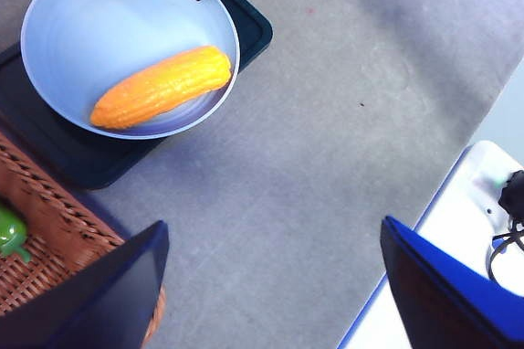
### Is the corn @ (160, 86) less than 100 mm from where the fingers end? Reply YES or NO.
NO.

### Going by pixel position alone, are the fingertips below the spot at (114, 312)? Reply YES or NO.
NO.

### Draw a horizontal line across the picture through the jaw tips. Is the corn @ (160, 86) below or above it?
Above.

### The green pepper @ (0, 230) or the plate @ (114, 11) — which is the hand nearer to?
green pepper

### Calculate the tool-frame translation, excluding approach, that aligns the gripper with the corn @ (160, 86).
112 mm left, 28 mm down.

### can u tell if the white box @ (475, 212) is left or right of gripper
right

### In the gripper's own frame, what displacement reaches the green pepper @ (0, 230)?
210 mm left, 111 mm down, 164 mm forward.

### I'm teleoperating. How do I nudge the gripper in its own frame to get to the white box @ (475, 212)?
229 mm right, 187 mm down, 313 mm forward.

